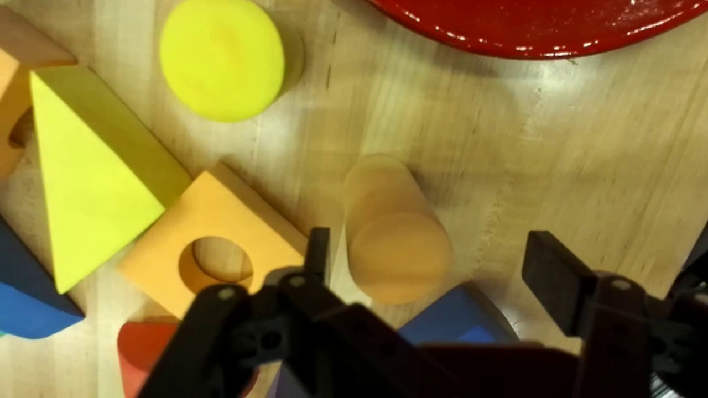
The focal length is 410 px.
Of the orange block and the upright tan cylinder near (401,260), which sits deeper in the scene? the orange block
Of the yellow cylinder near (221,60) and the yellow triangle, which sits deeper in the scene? the yellow triangle
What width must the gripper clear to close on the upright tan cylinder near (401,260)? approx. 1.4 inches
